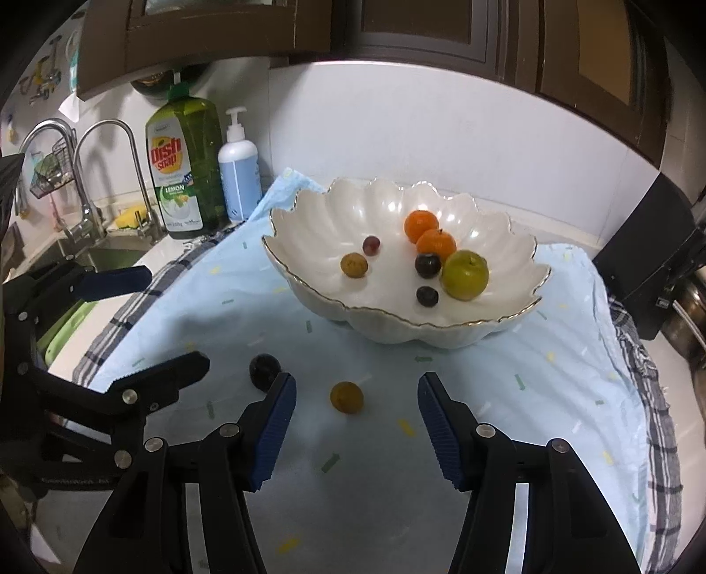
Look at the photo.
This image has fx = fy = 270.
Prompt: Printed on a clear overhead transparency and flipped over, which side of the white pump bottle located at (239, 172) would the reddish grape located at (372, 245) show up on, right or left?
A. right
B. left
Response: B. left

Prompt: If a person looks straight into the lens, is the brownish-yellow fruit located at (347, 397) on their right side relative to the white pump bottle located at (239, 172)?
A. yes
B. no
Response: B. no

Prompt: To drop the green dish soap bottle located at (185, 168) out of the shot soonest, which way should the camera pan, right or left?
A. left
B. right
Response: B. right

Prompt: When pixel columns are numbered from the right, which object has the smaller column index, the green dish soap bottle located at (185, 168) or the brownish-yellow fruit located at (347, 397)?
A. the green dish soap bottle
B. the brownish-yellow fruit
Response: B. the brownish-yellow fruit

